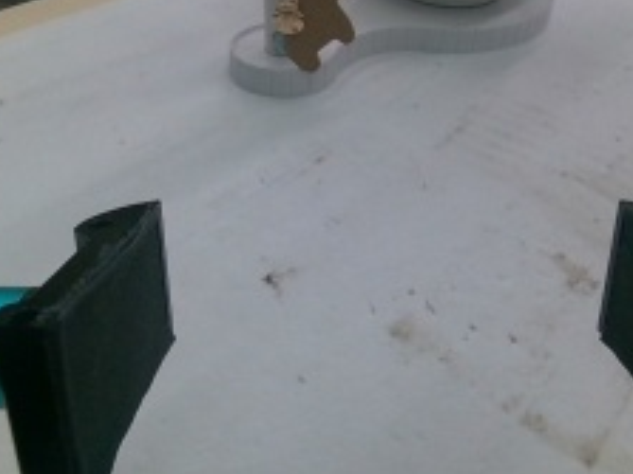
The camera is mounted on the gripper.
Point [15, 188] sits 0.262 meters from the camera.
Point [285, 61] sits 0.319 meters from the camera.
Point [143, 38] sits 0.362 meters from the camera.
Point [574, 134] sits 0.305 meters from the camera.
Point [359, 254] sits 0.240 meters from the camera.
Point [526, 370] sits 0.203 meters from the camera.
